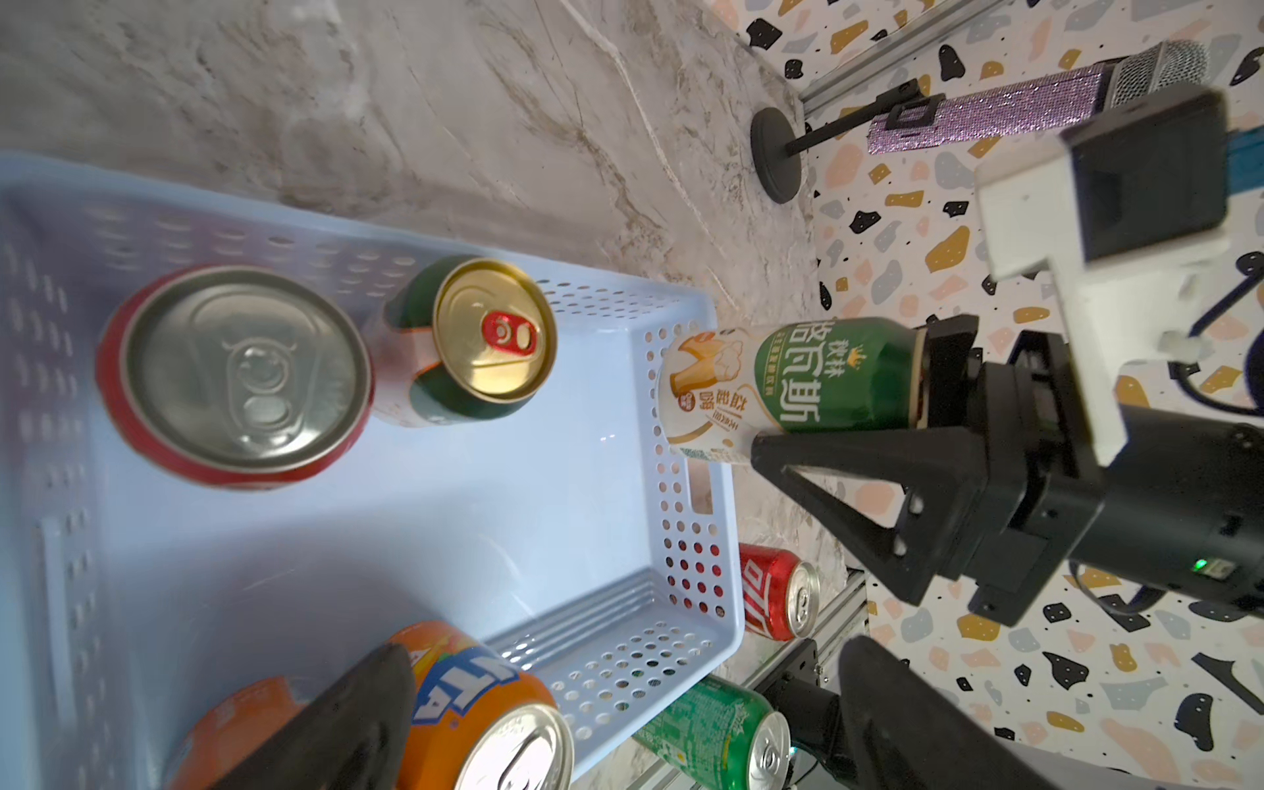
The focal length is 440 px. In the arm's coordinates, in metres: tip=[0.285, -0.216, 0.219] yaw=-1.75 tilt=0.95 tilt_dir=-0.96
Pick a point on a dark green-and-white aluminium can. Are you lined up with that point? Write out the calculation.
Dark green-and-white aluminium can: pixel (463, 336)
Spot straight below the gripper: (360, 557)
Error right in the image ≈ -0.002 m
Error up in the image ≈ 0.087 m
Image right, in the arm's axes = (cos(yaw), sin(yaw)) = (cos(-1.75), sin(-1.75)) = (-0.178, -0.984)
Image up, in the arm's axes = (-sin(yaw), cos(yaw)) = (0.984, -0.178)
Move = error right × image right + error up × image up = -0.002 × (-0.178, -0.984) + 0.087 × (0.984, -0.178) = (0.086, -0.014) m
New position = tip + move = (0.285, -0.216) + (0.086, -0.014) = (0.371, -0.230) m
Length of the move = √(0.086² + (-0.014)²) = 0.087 m
Lined up (within 0.02 m)? 0.087 ≥ 0.02, so no
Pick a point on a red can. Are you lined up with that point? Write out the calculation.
Red can: pixel (779, 580)
Spot straight below the gripper: (360, 557)
Error right in the image ≈ 0.254 m
Error up in the image ≈ -0.031 m
Image right, in the arm's axes = (cos(yaw), sin(yaw)) = (cos(-1.75), sin(-1.75)) = (-0.178, -0.984)
Image up, in the arm's axes = (-sin(yaw), cos(yaw)) = (0.984, -0.178)
Move = error right × image right + error up × image up = 0.254 × (-0.178, -0.984) + (-0.031) × (0.984, -0.178) = (-0.076, -0.244) m
New position = tip + move = (0.285, -0.216) + (-0.076, -0.244) = (0.209, -0.460) m
Length of the move = √((-0.076)² + (-0.244)²) = 0.256 m
Lined up (within 0.02 m)? 0.256 ≥ 0.02, so no
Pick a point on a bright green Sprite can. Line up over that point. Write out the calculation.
Bright green Sprite can: pixel (717, 733)
Spot straight below the gripper: (360, 557)
Error right in the image ≈ 0.199 m
Error up in the image ≈ -0.117 m
Image right, in the arm's axes = (cos(yaw), sin(yaw)) = (cos(-1.75), sin(-1.75)) = (-0.178, -0.984)
Image up, in the arm's axes = (-sin(yaw), cos(yaw)) = (0.984, -0.178)
Move = error right × image right + error up × image up = 0.199 × (-0.178, -0.984) + (-0.117) × (0.984, -0.178) = (-0.151, -0.175) m
New position = tip + move = (0.285, -0.216) + (-0.151, -0.175) = (0.134, -0.391) m
Length of the move = √((-0.151)² + (-0.175)²) = 0.231 m
Lined up already (within 0.02 m)? 0.231 ≥ 0.02, so no
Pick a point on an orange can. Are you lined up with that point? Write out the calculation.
Orange can: pixel (489, 736)
Spot straight below the gripper: (360, 557)
Error right in the image ≈ 0.018 m
Error up in the image ≈ -0.050 m
Image right, in the arm's axes = (cos(yaw), sin(yaw)) = (cos(-1.75), sin(-1.75)) = (-0.178, -0.984)
Image up, in the arm's axes = (-sin(yaw), cos(yaw)) = (0.984, -0.178)
Move = error right × image right + error up × image up = 0.018 × (-0.178, -0.984) + (-0.050) × (0.984, -0.178) = (-0.052, -0.009) m
New position = tip + move = (0.285, -0.216) + (-0.052, -0.009) = (0.233, -0.225) m
Length of the move = √((-0.052)² + (-0.009)²) = 0.053 m
Lined up (within 0.02 m)? 0.053 ≥ 0.02, so no
